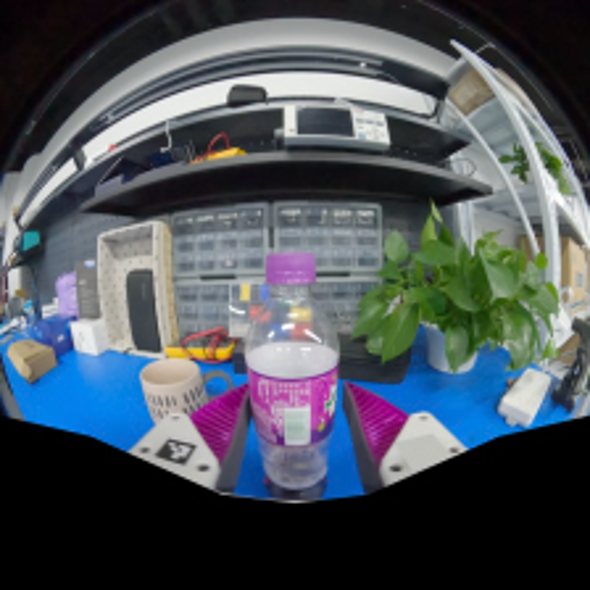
Looking at this photo, what's the depth of the surface at 314,233? I need it in cm. Format: JSON
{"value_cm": 55.1}

Which lies at a shorter distance from the camera: the surface at 320,267 or the surface at 241,435? Format: JSON
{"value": "surface at 241,435"}

What's the distance to the surface at 159,185 from the camera position? I need it in cm. Format: JSON
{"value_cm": 44.4}

farther from camera: the surface at 233,180 or the surface at 343,109? Format: JSON
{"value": "surface at 233,180"}

How far does the surface at 346,104 sit from the surface at 159,185? I need it in cm. Format: JSON
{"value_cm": 46.7}

Checking: how far is the surface at 346,104 from my camera right now? I need it in cm. Format: JSON
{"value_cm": 33.8}

What's the length of the vector from the surface at 241,435 to the surface at 343,109? I need it in cm. Format: JSON
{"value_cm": 51.2}

